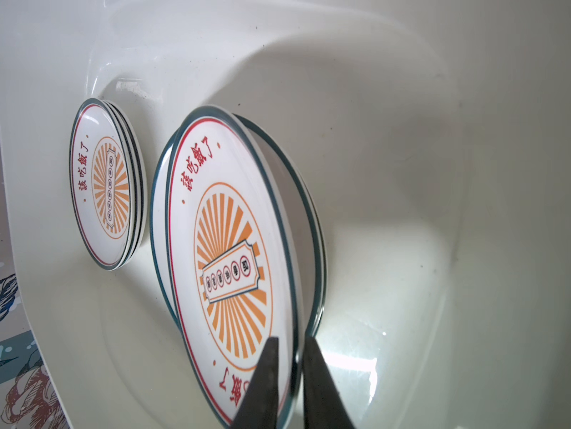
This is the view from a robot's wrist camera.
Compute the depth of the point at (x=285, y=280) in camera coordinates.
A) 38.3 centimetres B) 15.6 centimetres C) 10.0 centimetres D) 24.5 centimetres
C
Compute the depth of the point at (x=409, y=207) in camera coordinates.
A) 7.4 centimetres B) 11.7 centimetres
B
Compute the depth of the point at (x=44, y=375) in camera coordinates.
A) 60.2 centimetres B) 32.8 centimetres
A
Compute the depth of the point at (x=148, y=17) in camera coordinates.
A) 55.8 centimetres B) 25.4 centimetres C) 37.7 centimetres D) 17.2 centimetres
D
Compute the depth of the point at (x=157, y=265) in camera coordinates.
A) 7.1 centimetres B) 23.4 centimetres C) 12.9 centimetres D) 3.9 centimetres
B
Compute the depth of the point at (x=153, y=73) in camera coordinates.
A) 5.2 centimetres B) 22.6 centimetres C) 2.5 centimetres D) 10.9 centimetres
B
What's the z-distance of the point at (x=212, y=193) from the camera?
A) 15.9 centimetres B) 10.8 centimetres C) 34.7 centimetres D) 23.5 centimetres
A
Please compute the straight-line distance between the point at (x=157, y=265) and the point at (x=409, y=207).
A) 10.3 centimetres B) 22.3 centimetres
B
